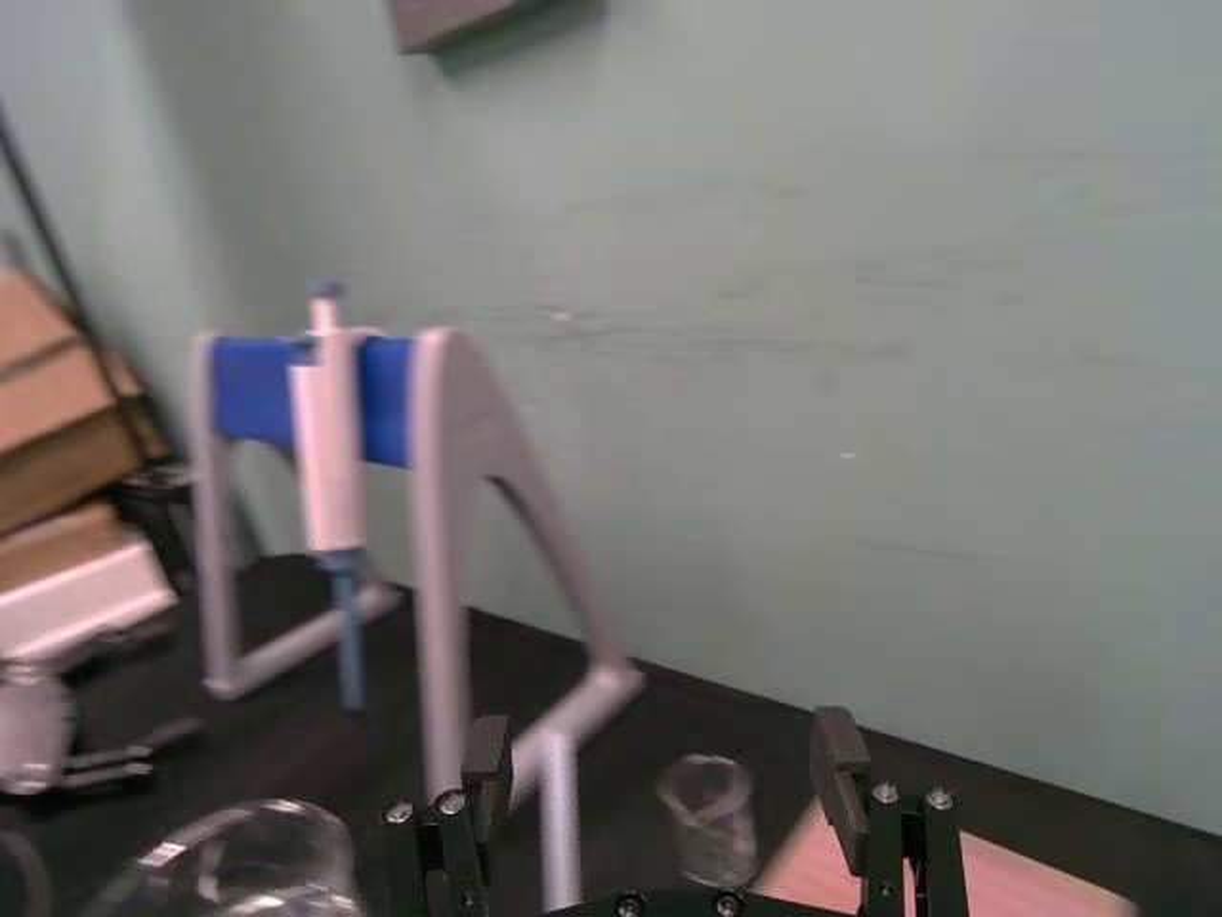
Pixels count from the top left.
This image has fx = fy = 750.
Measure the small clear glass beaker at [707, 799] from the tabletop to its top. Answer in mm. roughly 49 mm
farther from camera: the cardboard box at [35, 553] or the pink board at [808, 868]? the cardboard box
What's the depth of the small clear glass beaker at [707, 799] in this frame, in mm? roughly 386 mm
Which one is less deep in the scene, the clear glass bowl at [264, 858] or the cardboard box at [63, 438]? the clear glass bowl
